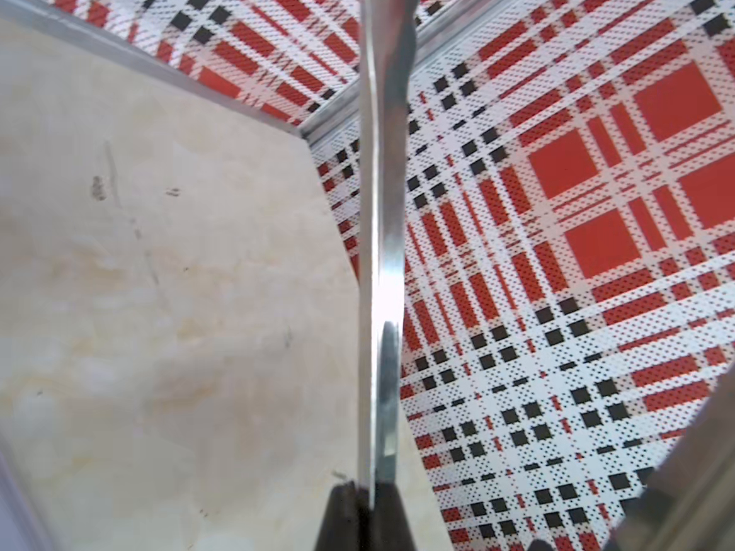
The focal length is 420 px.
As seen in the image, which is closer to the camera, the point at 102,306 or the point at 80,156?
the point at 102,306

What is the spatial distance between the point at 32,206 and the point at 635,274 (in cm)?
64.1

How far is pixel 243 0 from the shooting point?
0.501m

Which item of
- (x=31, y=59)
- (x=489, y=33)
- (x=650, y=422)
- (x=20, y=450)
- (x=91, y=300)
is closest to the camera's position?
(x=20, y=450)

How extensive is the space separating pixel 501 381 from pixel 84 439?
1.726 ft

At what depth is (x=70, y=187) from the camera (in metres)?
0.341

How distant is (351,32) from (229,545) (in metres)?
0.594

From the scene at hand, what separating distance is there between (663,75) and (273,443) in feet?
2.007

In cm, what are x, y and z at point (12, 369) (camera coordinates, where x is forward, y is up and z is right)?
(26.5, -5.5, -22.2)

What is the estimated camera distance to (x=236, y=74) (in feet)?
1.943

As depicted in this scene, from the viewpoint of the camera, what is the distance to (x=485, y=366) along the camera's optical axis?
64.6 cm

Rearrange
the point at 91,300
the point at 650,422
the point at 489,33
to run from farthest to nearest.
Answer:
the point at 489,33 → the point at 650,422 → the point at 91,300

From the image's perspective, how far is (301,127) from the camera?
0.737 m

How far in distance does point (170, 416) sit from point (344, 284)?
33.8cm

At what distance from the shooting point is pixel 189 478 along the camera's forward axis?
0.333m

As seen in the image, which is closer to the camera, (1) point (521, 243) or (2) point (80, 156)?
(2) point (80, 156)

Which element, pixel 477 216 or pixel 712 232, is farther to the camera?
pixel 477 216

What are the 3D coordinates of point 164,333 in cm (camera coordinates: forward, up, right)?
(36.1, -4.6, -17.3)

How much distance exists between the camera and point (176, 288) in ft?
1.276

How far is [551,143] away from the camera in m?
0.592

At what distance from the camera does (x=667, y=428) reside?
541mm

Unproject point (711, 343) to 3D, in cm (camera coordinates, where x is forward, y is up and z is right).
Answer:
(51.5, -7.6, 41.3)

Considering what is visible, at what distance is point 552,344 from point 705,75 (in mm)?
360
